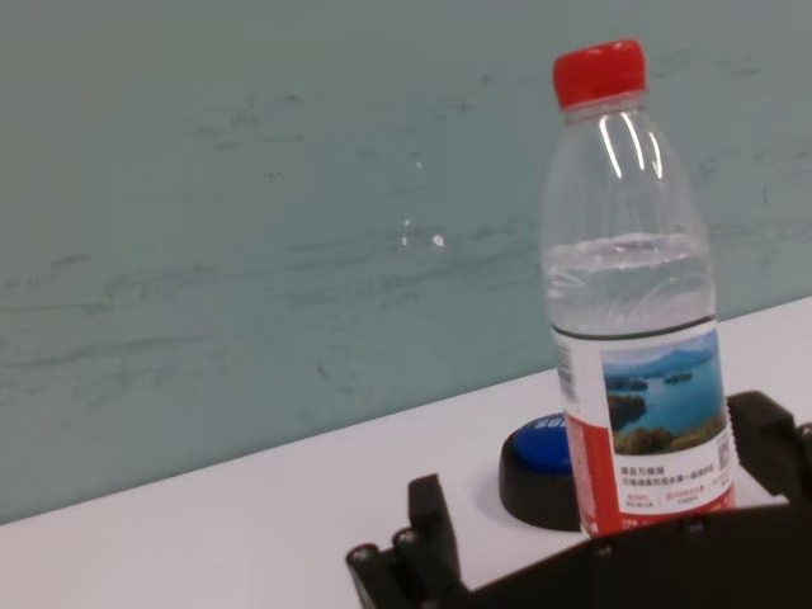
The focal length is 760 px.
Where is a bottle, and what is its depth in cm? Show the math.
Location: (627, 272)
Edges: (545, 296), (711, 274)
Apparent size = sqrt((711 - 545)**2 + (296 - 274)**2) = 167 px
Physical size ~ 6.0 cm
Distance = focal length * physical size / apparent size = 760 * 6.0 / 167 = 27.3 cm
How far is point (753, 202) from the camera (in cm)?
65.9
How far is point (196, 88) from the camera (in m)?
0.497
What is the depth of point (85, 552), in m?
0.455
